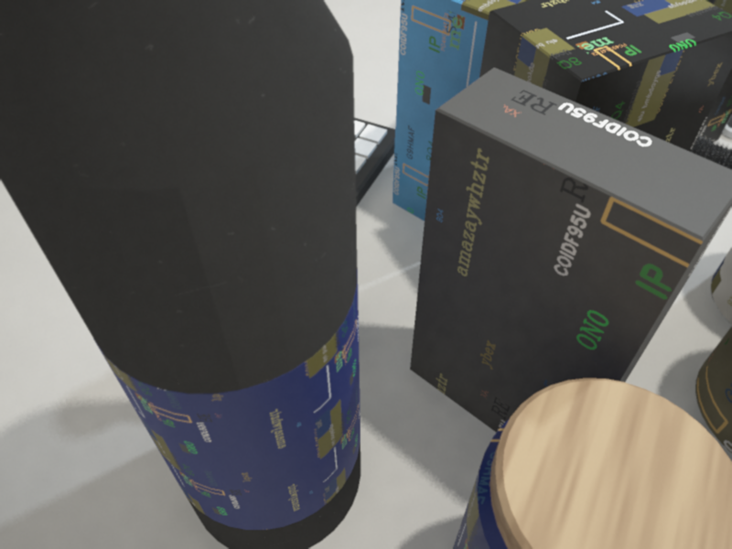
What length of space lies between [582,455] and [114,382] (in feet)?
0.876

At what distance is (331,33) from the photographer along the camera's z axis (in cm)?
13.9

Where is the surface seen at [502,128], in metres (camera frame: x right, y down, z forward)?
(0.048, -0.051, 0.219)

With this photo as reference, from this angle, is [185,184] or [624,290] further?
[624,290]

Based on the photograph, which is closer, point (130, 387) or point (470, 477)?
point (130, 387)

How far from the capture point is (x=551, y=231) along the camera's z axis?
8.79 inches

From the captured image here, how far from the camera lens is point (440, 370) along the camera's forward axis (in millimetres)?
338

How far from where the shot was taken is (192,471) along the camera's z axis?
0.227 metres

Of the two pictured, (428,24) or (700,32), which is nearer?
(700,32)

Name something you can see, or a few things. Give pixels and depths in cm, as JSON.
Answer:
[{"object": "box", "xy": [550, 243], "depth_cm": 22.7}]

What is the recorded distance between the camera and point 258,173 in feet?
0.413

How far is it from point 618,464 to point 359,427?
11.6cm

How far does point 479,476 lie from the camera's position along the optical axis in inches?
8.36

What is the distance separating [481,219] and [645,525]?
119mm

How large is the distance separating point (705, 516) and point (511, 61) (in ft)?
0.680

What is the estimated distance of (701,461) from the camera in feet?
0.639

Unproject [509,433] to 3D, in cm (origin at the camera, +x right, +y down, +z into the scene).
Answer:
(4.6, 5.1, 20.1)

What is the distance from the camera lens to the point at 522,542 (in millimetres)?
180
